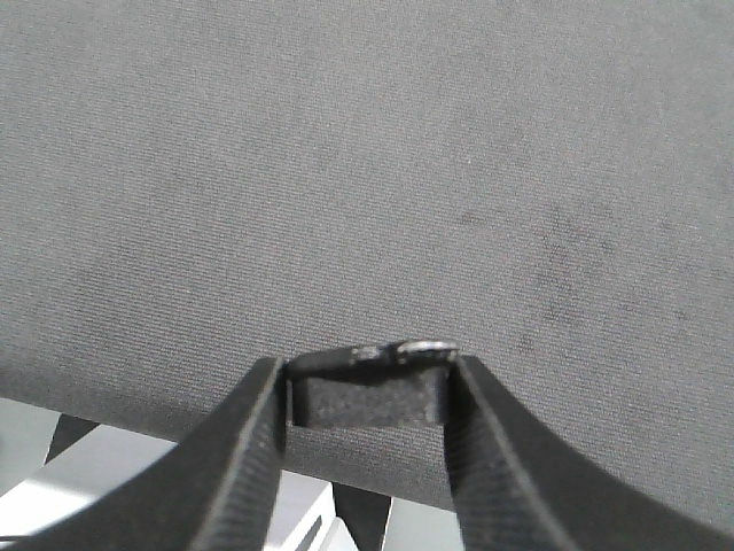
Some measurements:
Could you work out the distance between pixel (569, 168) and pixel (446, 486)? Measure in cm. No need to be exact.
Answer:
16 centimetres
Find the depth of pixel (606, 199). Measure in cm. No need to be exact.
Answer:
26 centimetres
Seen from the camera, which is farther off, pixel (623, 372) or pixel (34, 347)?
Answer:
pixel (623, 372)
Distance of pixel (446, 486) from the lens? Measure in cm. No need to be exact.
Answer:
27 centimetres
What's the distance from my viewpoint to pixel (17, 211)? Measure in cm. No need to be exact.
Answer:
26 centimetres
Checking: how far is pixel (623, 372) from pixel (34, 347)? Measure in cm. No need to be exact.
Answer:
27 centimetres
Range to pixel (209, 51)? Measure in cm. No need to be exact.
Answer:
28 centimetres
